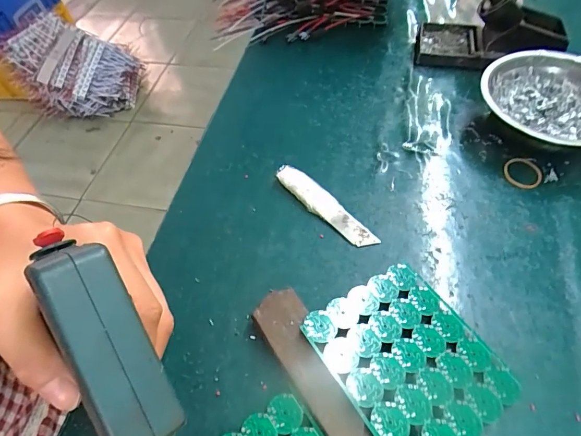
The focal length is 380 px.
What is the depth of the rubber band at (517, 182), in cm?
32.8
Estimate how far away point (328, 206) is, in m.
0.314
